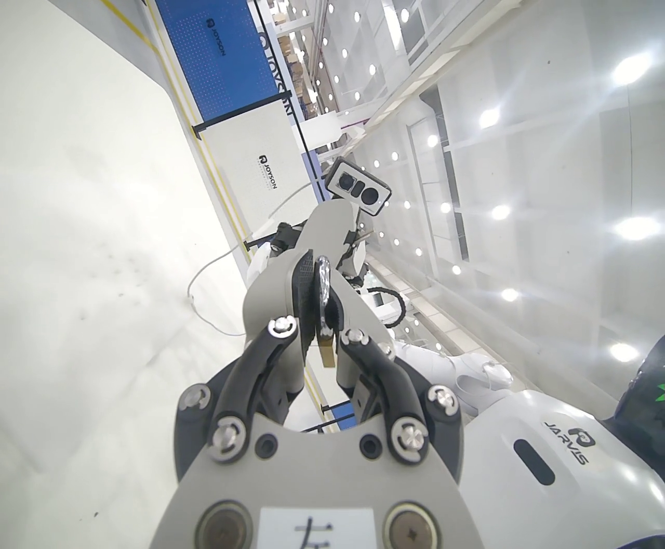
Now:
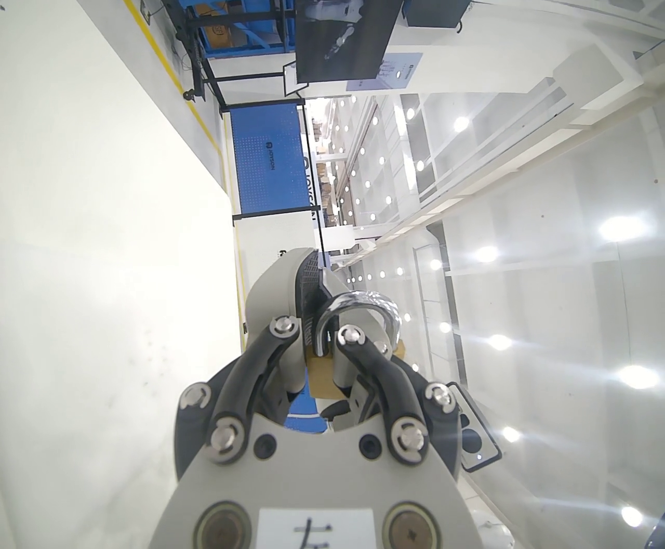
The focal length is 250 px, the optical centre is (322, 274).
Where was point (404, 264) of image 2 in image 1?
[399, 147]
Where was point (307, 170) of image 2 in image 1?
[267, 51]
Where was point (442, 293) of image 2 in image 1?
[442, 173]
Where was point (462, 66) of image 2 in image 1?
out of view
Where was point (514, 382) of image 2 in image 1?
[514, 249]
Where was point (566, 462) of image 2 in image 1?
[562, 313]
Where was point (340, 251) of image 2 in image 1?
[327, 147]
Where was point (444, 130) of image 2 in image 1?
out of view
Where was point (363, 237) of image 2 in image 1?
[350, 123]
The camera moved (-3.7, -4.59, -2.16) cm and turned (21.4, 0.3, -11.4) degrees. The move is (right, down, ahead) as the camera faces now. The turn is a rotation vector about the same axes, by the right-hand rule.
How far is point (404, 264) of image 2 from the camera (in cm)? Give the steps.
In image 1: (399, 147)
Lens distortion: small
Without the rotation = (399, 147) rotated by (-21.4, -0.3, 11.4) degrees = (403, 265)
Disparity in x = 403 - 404 = -1 px, too small to triangulate
Depth by eye: about 917.8 cm
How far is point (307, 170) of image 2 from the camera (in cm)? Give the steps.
In image 1: (267, 51)
Lens distortion: too large to triangulate
Depth by eye: about 319.6 cm
